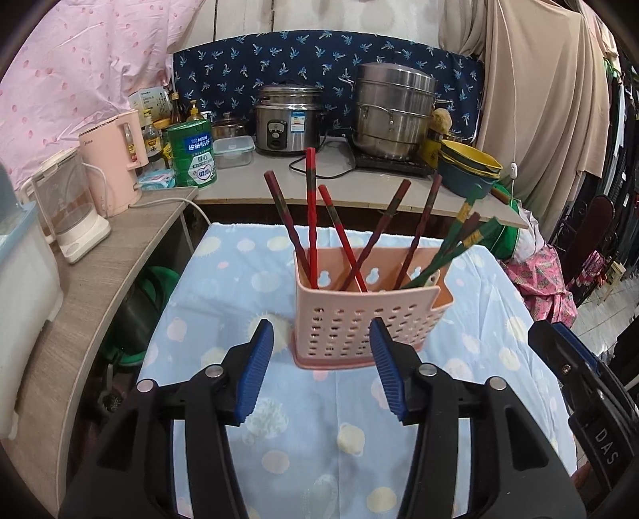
[INFO] measured depth of the spot at pixel x=439, y=158 (m): 0.715
[INFO] the navy cloth at x=320, y=56 to the counter at x=256, y=180 depth separation (m): 0.105
[INFO] deeper object, the soft printed cotton cloth at x=304, y=439 vs the rice cooker at x=288, y=120: rice cooker
[INFO] estimated depth of the spot at pixel x=131, y=315 (m): 0.459
[INFO] the spot at pixel x=392, y=195 distance from lens (m): 0.637
[INFO] closer to camera (the spot at pixel x=202, y=333 vs the spot at pixel x=143, y=95): spot at pixel x=202, y=333
[INFO] viewer distance to the spot at pixel x=507, y=245 (m): 0.765
[INFO] Euclidean distance the spot at pixel x=294, y=174 to the soft printed cotton cloth at x=304, y=439 (m): 0.660
